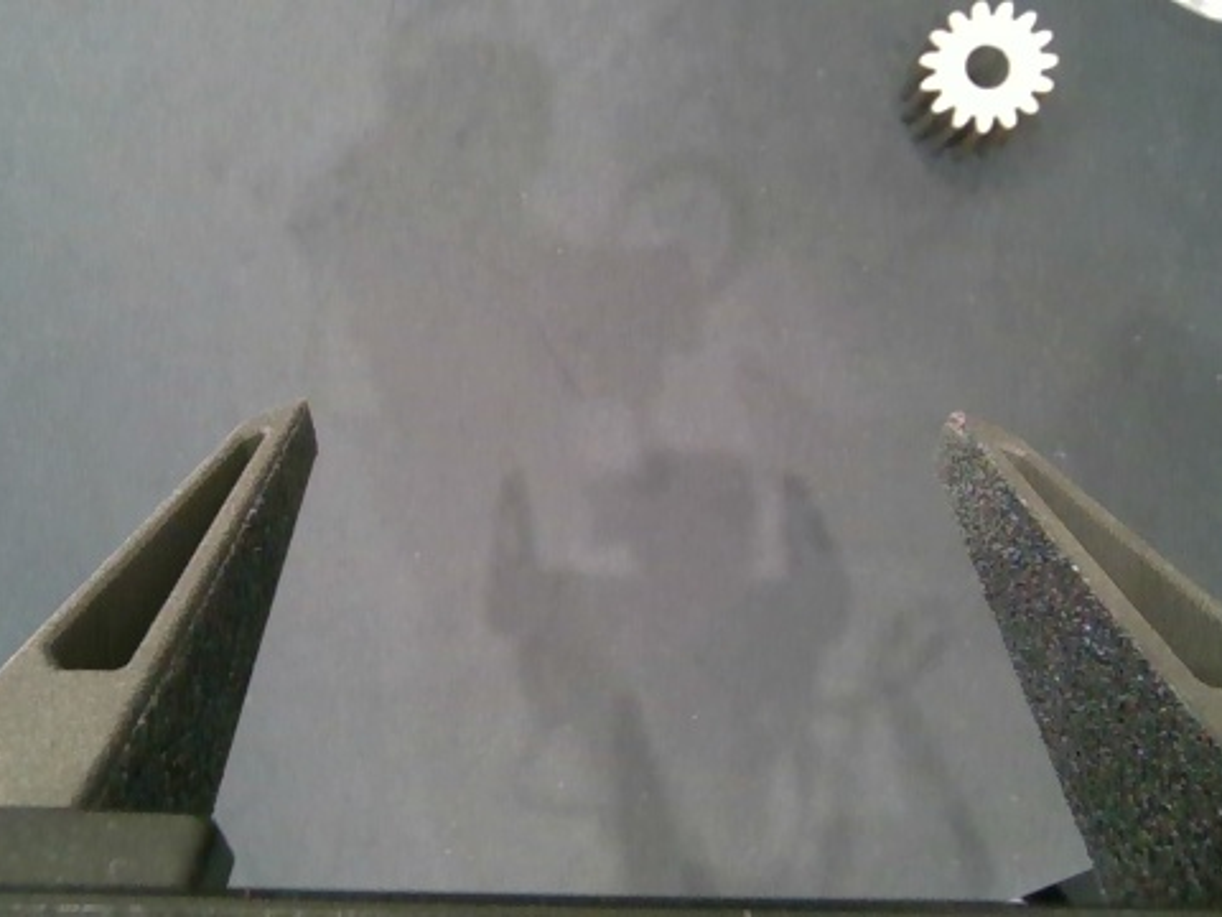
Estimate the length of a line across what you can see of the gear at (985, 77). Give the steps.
Physical size ≈ 3.9 cm
Endpoints: (926, 54), (1038, 98)
Size in pixels = √((1038 − 926)² + (98 − 54)²) = 120 px
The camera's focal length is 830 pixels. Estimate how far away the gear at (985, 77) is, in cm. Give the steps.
Distance = focal length × physical size ÷ size in pixels = 830 × 3.9 ÷ 120 = 27.0 cm
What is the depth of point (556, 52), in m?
0.309
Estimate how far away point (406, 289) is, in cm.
31.8
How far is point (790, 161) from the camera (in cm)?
30.2
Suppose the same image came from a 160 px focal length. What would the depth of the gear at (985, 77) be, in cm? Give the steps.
Distance = focal length × physical size ÷ size in pixels = 160 × 3.9 ÷ 120 = 5.2 cm
